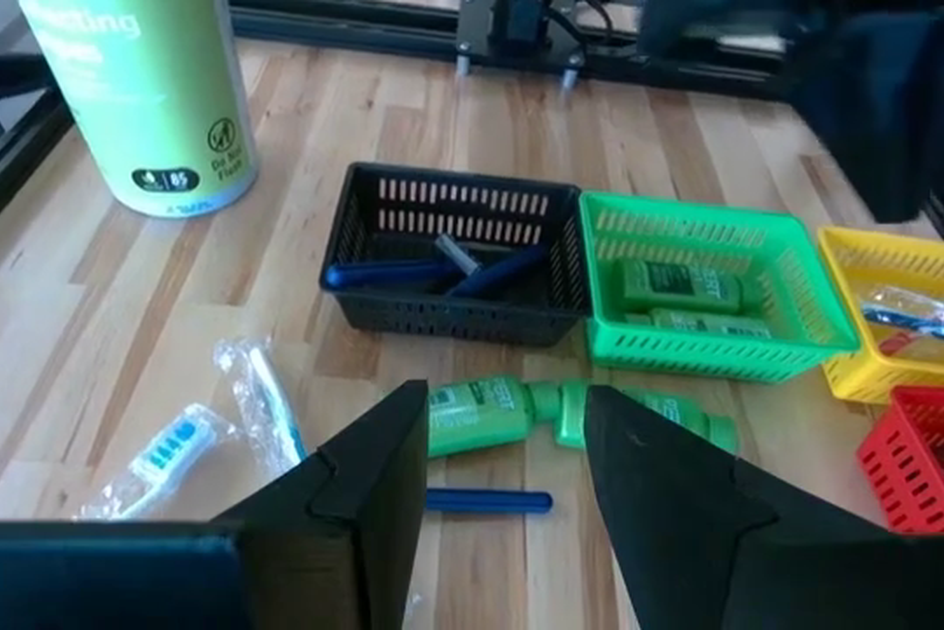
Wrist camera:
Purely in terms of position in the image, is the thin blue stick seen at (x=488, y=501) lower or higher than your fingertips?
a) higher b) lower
b
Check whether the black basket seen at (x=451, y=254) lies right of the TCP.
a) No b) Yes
a
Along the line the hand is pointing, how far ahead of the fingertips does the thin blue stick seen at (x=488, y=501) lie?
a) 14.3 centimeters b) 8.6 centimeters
a
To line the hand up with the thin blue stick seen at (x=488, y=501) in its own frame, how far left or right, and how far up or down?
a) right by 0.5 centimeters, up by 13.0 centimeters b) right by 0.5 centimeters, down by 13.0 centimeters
b
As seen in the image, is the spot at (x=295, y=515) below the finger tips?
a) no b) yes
b
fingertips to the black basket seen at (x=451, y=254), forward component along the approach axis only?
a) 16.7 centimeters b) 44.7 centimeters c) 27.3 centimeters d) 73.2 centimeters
c
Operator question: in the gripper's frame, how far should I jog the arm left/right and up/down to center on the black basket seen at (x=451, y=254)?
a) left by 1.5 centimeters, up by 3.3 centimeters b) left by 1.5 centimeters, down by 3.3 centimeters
b
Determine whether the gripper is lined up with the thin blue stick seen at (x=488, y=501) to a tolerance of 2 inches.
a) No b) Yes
a
